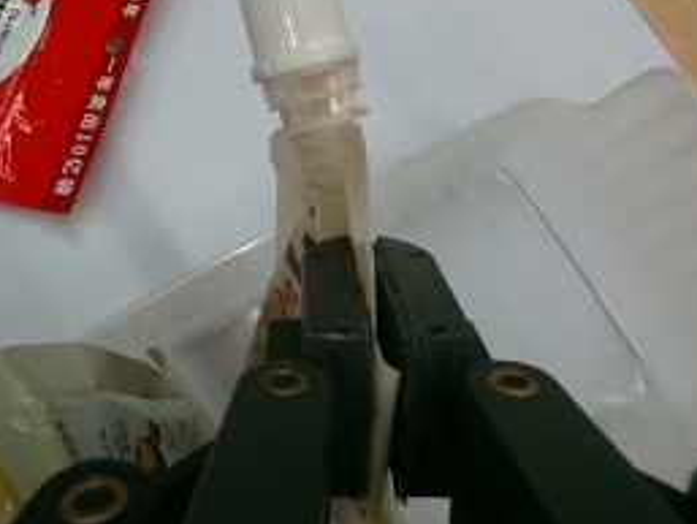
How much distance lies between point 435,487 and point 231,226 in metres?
0.180

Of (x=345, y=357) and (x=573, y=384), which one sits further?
(x=573, y=384)

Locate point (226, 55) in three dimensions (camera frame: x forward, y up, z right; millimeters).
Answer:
(266, 95, -56)

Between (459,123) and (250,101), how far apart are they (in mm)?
101

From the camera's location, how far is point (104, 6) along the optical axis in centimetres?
24.7

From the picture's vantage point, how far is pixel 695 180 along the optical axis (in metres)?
0.219

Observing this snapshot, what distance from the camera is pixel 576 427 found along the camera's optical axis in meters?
0.064

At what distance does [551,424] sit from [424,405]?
1.9cm

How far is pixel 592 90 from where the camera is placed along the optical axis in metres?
0.311

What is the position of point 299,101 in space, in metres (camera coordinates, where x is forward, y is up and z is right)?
(0.100, 0.027, -0.008)

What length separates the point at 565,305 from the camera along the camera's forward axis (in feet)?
0.897

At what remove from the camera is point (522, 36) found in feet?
1.017

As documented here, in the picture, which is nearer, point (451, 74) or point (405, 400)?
point (405, 400)

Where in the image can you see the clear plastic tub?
[687,251]

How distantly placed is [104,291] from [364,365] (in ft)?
0.579

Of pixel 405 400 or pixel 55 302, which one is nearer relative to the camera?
pixel 405 400

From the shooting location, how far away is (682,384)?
26.1cm

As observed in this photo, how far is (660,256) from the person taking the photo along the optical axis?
9.62 inches
